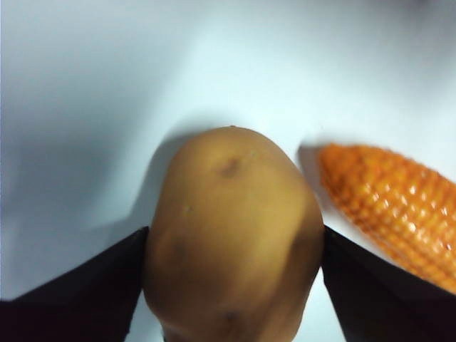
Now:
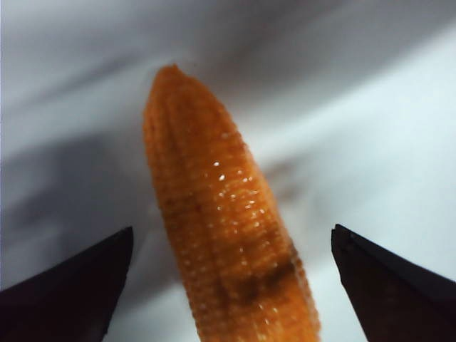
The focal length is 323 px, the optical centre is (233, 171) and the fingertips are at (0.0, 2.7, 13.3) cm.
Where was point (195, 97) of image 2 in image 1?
[380, 164]
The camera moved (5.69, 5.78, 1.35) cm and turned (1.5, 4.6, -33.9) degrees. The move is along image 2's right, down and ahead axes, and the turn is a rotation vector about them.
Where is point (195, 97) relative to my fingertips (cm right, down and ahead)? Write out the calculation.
Match in image 1: (380, 164)
Lens distortion: small
With the camera's turn undone = (380, 164) rotated by (-1.5, -4.6, 33.9) degrees = (329, 246)
Shift in y = 246 - 97 = 149 px
Pixels from centre = 246 - 171 = 75 px
Depth = (focal length × move down - pixels from centre × move ahead) / shift = (323 × 5.78 - 75 × 1.35) / 149 = (1866.94 - 101.25) / 149 = 1765.69 / 149 = 11.9 cm
Right of the camera = (x - centre x) × depth / focal length = (195 - 233) × 11.9 / 323 = -1.4 cm
Down from the camera = (y - centre y) × depth / focal length = (97 - 171) × 11.9 / 323 = -2.7 cm
Offset = (right, down, depth) - fingertips = (-1.4, -2.7, 11.9) - (0.0, 2.7, 13.3) = (-1.4, -5.4, -1.4) cm
Would closing now pinch that exact spot? no
